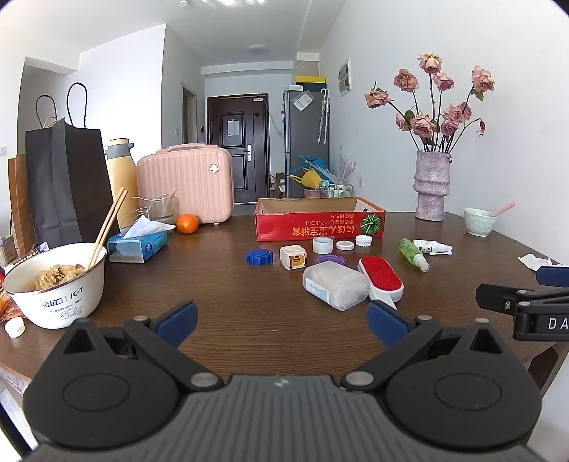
Input: How far away from the viewer does the tissue pack located at x=137, y=243 sit?
Output: 51.1 cm
Input: How far away from the viewer does the red-and-white lint brush located at x=381, y=278 sit?
Output: 38.9 cm
Input: How far away from the viewer does the red cardboard box located at x=320, y=226 sit?
Output: 64.4 cm
